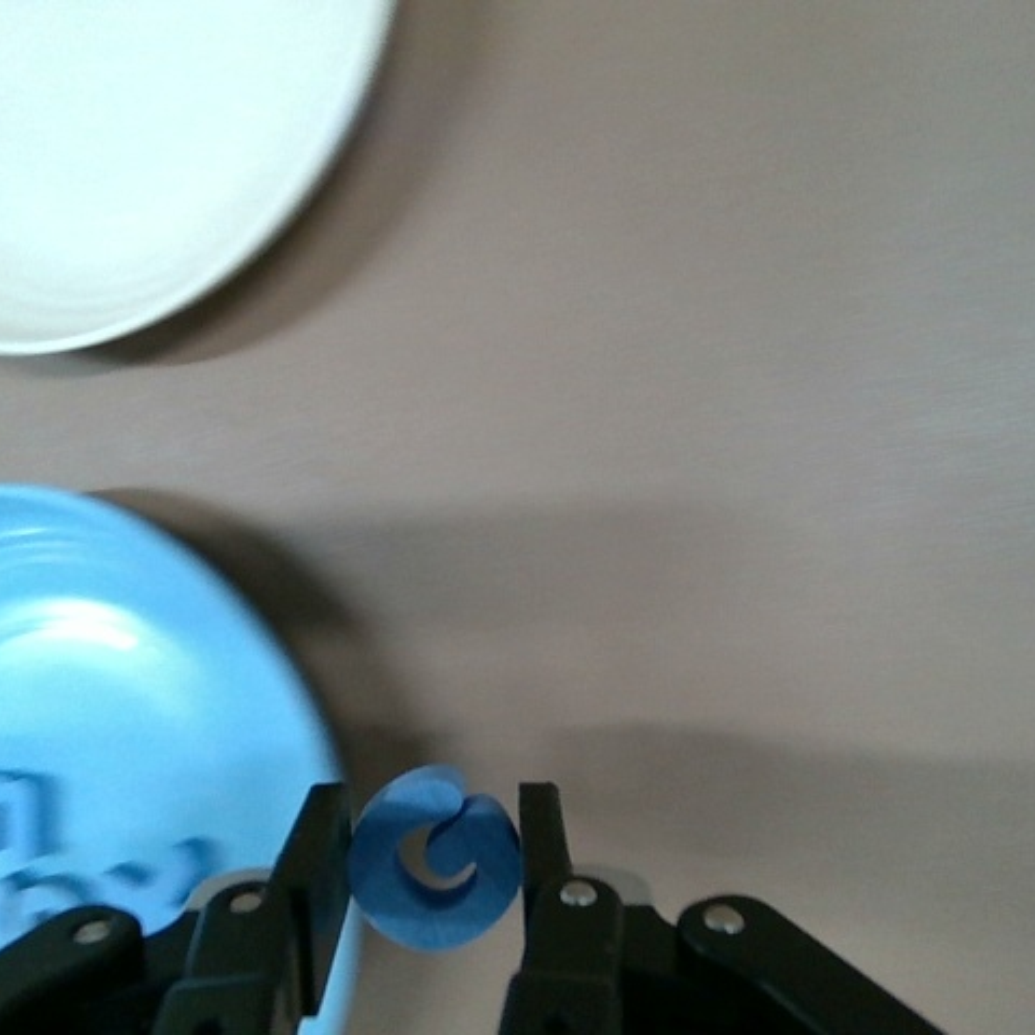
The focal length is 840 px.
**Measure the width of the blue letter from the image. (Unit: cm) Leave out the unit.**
3.1

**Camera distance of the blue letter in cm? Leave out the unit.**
14.6

